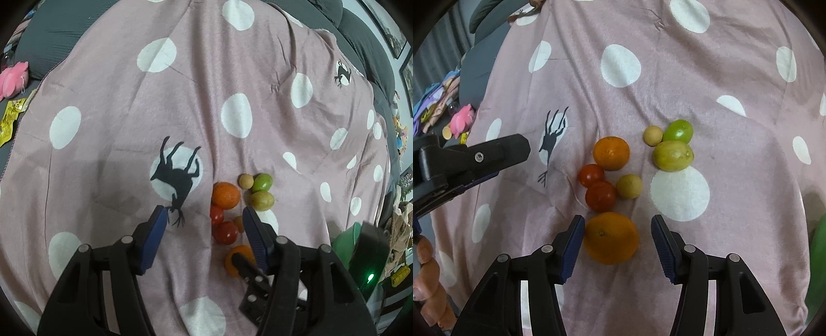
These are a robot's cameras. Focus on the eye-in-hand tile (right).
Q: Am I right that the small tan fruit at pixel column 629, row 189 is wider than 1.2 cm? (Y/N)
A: Y
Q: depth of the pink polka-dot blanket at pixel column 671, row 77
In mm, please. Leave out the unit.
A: 194
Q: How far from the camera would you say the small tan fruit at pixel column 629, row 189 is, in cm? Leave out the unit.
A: 15.3
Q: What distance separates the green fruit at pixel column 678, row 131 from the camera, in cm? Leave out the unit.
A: 17.4
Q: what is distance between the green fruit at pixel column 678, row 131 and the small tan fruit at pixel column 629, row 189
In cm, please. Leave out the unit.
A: 9.2
